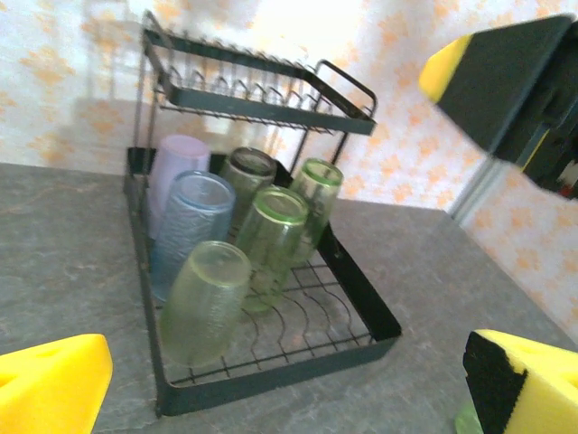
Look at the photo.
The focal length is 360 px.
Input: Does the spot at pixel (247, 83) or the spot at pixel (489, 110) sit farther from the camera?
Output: spot at pixel (247, 83)
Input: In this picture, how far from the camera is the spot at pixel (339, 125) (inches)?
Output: 16.9
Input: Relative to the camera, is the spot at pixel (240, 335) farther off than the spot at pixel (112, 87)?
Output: nope
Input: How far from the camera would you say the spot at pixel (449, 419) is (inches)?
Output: 17.1
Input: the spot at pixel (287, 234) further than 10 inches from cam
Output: yep
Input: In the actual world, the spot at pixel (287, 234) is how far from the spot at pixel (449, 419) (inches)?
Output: 12.1
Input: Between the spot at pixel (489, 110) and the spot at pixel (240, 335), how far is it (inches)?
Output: 13.6
